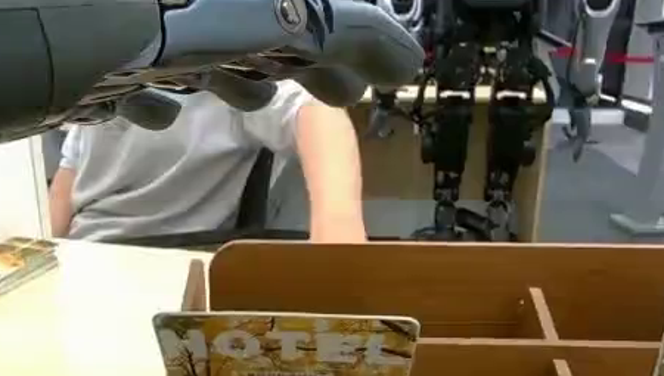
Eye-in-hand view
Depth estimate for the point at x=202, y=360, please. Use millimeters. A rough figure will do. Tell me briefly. Around 141 millimeters.
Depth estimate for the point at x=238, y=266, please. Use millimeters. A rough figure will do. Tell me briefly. Around 204 millimeters.
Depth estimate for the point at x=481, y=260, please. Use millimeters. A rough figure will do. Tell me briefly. Around 207 millimeters.
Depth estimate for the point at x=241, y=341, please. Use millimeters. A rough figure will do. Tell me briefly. Around 137 millimeters.
